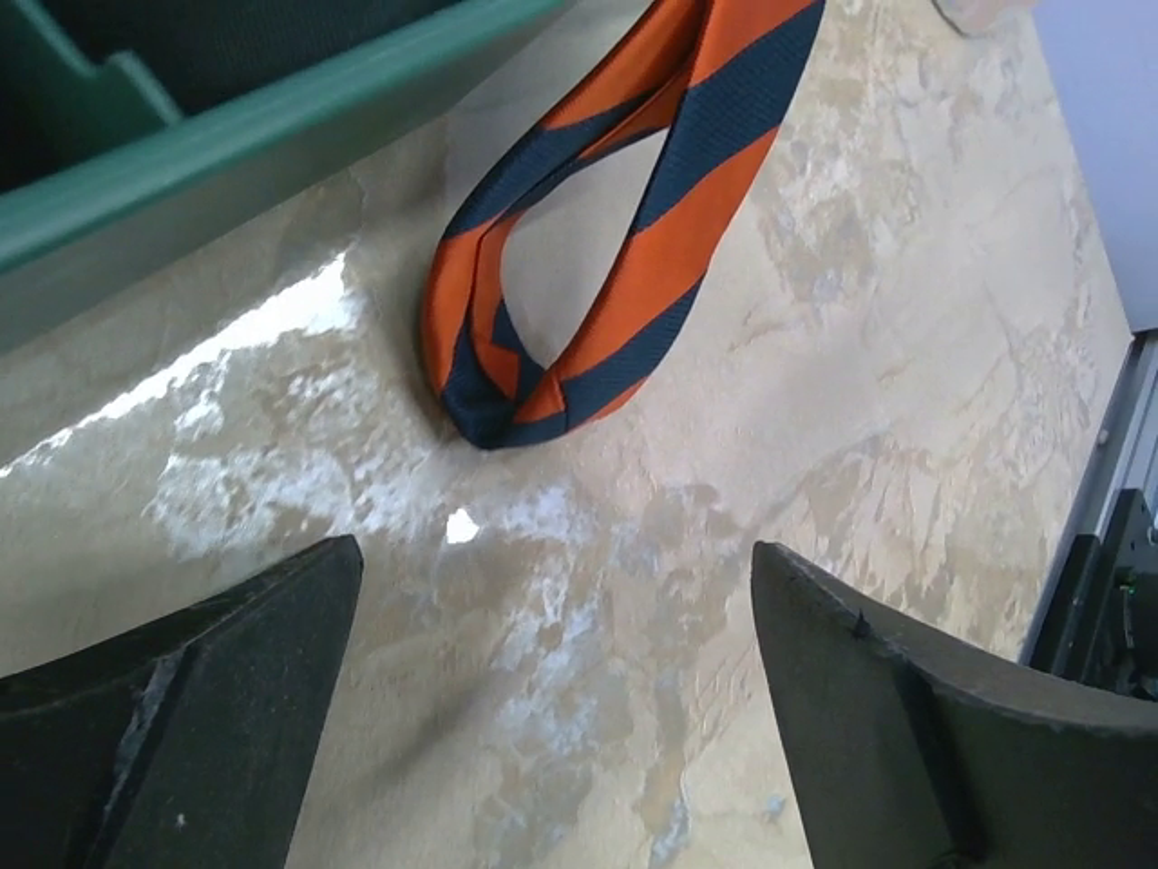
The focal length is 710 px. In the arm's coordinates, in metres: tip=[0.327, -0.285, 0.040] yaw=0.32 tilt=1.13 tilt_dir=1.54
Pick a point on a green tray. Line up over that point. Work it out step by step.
Green tray: pixel (85, 230)
Where the gripper would land: (480, 558)
Gap right in the image: about -0.085 m
Gap up in the image: about 0.027 m
Image right, in the arm's axes = (cos(yaw), sin(yaw)) = (cos(0.32), sin(0.32)) = (0.949, 0.315)
Image up, in the arm's axes = (-sin(yaw), cos(yaw)) = (-0.315, 0.949)
Move = gap right * image right + gap up * image up = -0.085 * (0.949, 0.315) + 0.027 * (-0.315, 0.949) = (-0.089, -0.001) m
New position = tip + move = (0.327, -0.285) + (-0.089, -0.001) = (0.238, -0.286) m
Distance to move = sqrt((-0.089)^2 + (-0.001)^2) = 0.089 m
Lined up already (within 0.02 m)? 0.089 >= 0.02, so no
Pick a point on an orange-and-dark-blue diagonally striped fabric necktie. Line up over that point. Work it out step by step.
Orange-and-dark-blue diagonally striped fabric necktie: pixel (706, 71)
Where the gripper would land: (480, 558)
Gap right in the image: about 0.001 m
Gap up in the image: about 0.086 m
Image right, in the arm's axes = (cos(yaw), sin(yaw)) = (cos(0.32), sin(0.32)) = (0.949, 0.315)
Image up, in the arm's axes = (-sin(yaw), cos(yaw)) = (-0.315, 0.949)
Move = gap right * image right + gap up * image up = 0.001 * (0.949, 0.315) + 0.086 * (-0.315, 0.949) = (-0.026, 0.082) m
New position = tip + move = (0.327, -0.285) + (-0.026, 0.082) = (0.301, -0.203) m
Distance to move = sqrt((-0.026)^2 + 0.082^2) = 0.086 m
Lined up already (within 0.02 m)? 0.086 >= 0.02, so no
